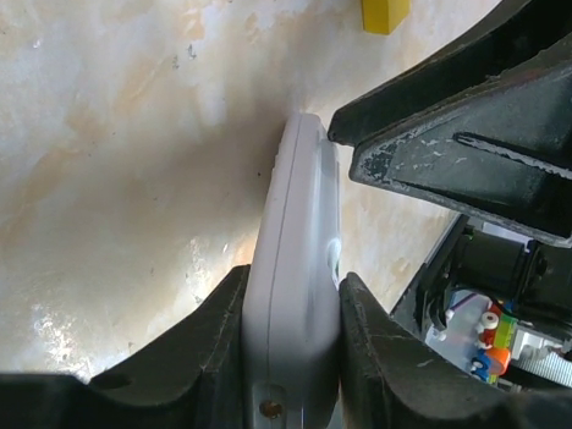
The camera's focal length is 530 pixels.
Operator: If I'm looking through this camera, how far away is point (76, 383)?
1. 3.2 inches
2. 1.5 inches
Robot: 2
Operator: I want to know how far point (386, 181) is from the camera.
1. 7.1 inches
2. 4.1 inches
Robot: 1
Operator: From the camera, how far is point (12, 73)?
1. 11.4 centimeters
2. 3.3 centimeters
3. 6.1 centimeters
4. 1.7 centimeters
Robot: 1
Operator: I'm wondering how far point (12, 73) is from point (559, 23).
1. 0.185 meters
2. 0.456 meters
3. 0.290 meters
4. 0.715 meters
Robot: 1
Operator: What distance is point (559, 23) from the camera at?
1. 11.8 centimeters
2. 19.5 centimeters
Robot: 2
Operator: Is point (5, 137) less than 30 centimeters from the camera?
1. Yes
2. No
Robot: 1
